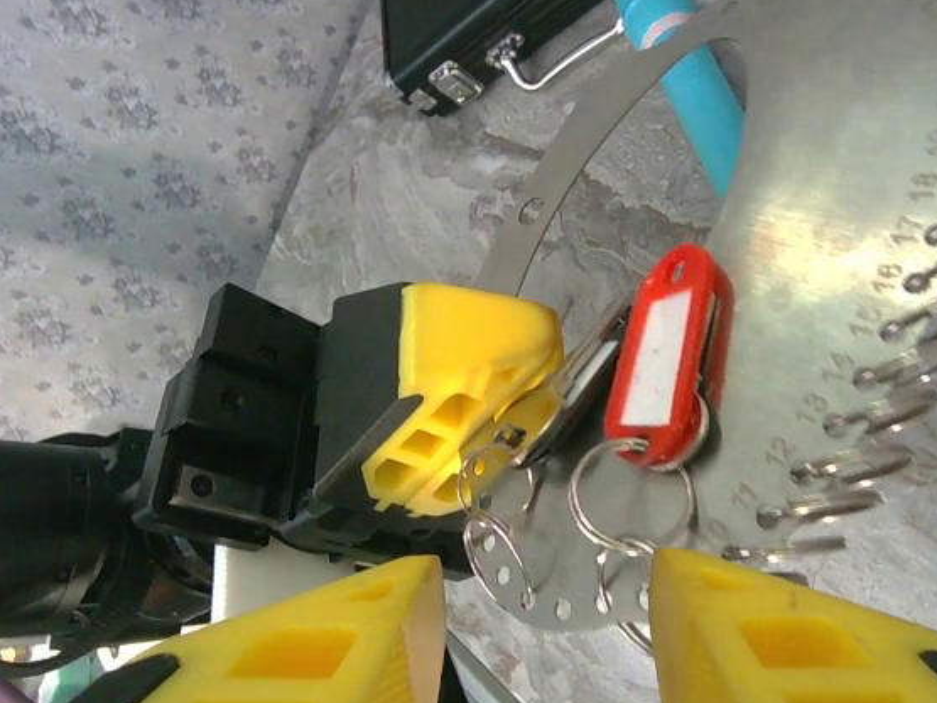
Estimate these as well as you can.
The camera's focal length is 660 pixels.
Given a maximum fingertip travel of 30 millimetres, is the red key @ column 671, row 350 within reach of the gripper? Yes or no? no
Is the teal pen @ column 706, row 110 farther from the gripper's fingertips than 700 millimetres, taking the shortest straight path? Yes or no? no
